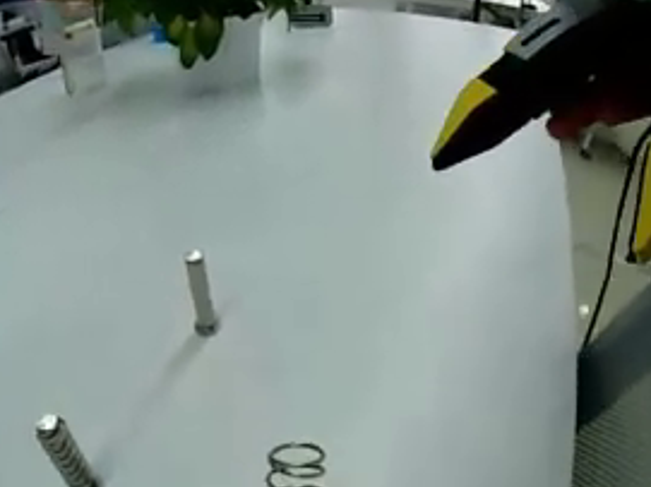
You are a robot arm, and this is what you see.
> Check whether the distance from the camera to the point at column 452, row 159 exceeds 0.5 m.
A: No
B: Yes
A
> Check whether the distance from the camera to the point at column 90, row 219 exceeds 0.7 m.
A: Yes
B: No
B
> Check whether the distance from the camera to the point at column 147, row 58 exceeds 2 m.
A: No
B: Yes
A
> Check whether the distance from the camera to the point at column 512, row 15 exceeds 1 m.
A: No
B: Yes
B
> Check whether the distance from the camera to the point at column 423, row 65 exceeds 2 m.
A: Yes
B: No
B
